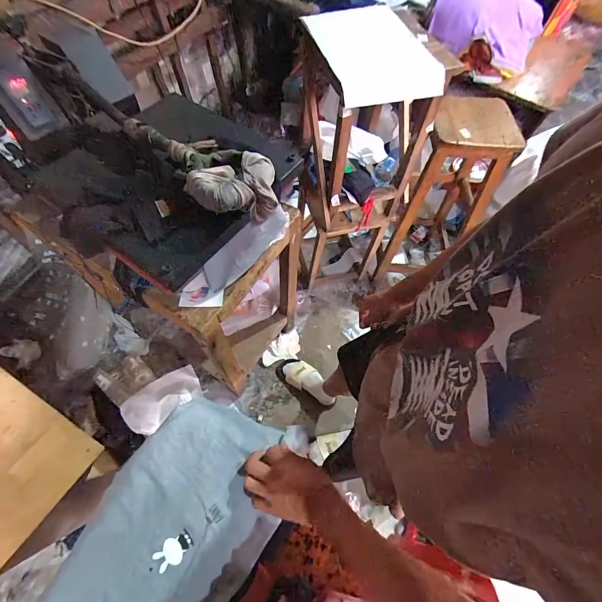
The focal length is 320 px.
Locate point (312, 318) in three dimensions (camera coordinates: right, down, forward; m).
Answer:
(0.053, 0.082, 1.539)

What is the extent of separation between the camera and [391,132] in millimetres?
1551

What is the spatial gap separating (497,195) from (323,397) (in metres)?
1.12

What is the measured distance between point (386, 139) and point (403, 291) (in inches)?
50.40

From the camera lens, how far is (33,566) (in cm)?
104.4

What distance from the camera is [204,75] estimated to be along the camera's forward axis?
5.823 ft

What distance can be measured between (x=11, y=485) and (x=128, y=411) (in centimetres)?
46.6

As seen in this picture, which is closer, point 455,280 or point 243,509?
point 455,280

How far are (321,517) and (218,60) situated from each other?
2079mm

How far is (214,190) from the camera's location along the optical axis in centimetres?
52.3

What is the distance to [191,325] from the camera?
0.69 m

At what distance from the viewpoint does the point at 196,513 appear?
0.52 m

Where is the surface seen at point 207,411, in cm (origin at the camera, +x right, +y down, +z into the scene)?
(-17.5, 20.9, 60.0)

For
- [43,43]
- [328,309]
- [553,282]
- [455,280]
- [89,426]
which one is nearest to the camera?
[553,282]

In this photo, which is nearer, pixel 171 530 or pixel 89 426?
pixel 171 530

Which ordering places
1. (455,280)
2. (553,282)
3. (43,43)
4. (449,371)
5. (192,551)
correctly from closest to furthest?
1. (553,282)
2. (449,371)
3. (455,280)
4. (192,551)
5. (43,43)

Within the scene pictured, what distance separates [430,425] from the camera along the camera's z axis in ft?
0.82

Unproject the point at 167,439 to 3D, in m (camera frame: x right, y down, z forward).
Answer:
(-0.236, 0.243, 0.562)

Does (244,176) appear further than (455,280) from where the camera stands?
Yes

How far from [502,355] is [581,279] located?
61 mm

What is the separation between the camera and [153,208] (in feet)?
1.93

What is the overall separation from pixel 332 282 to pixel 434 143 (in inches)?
30.60

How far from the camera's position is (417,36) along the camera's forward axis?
0.80 meters
